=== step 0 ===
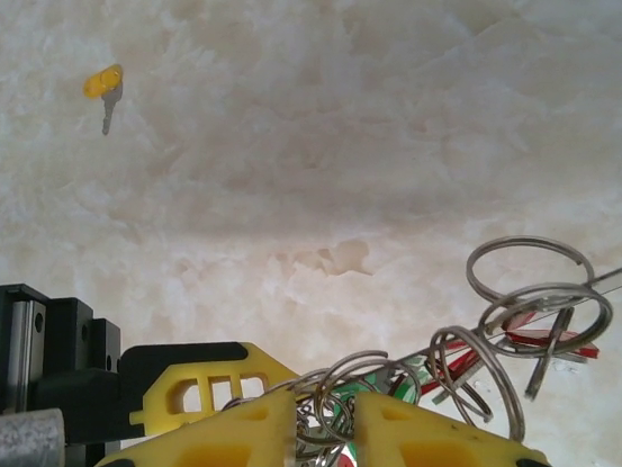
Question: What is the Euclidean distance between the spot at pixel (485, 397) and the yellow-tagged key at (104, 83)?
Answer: My estimate is 0.433m.

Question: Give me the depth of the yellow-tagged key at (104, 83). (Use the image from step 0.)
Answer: 0.437m.

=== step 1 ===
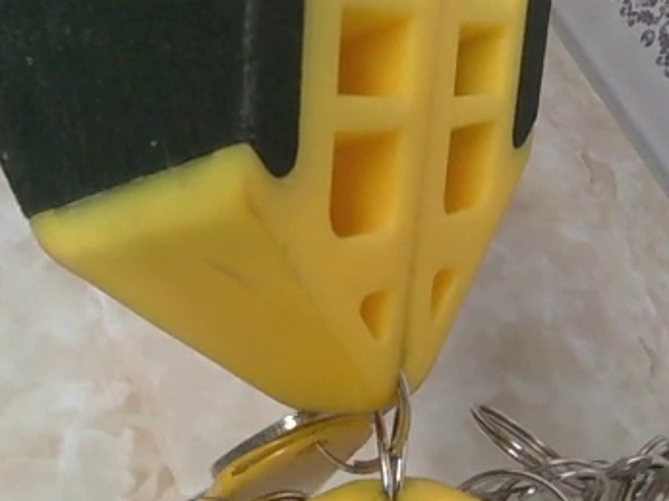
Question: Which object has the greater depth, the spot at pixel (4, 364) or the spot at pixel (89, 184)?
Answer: It's the spot at pixel (4, 364).

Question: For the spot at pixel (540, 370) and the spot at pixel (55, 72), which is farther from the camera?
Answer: The farther one is the spot at pixel (540, 370).

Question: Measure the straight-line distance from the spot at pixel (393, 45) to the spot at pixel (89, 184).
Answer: Straight line: 0.032m.

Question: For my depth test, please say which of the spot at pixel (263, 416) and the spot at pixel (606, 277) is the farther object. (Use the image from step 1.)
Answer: It would be the spot at pixel (606, 277).

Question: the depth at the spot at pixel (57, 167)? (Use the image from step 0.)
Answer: The camera is 0.455m from the spot at pixel (57, 167).

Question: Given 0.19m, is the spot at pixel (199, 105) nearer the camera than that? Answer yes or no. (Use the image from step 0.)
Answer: No

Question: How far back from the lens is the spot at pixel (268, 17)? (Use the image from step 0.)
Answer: That's 0.376m.

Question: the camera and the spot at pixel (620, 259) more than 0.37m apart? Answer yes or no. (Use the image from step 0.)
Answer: No

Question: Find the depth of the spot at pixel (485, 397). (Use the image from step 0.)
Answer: Around 0.288m.

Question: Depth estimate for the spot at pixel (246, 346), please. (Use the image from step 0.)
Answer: Roughly 0.149m.

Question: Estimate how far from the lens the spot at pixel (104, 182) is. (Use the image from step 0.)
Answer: Roughly 0.430m.

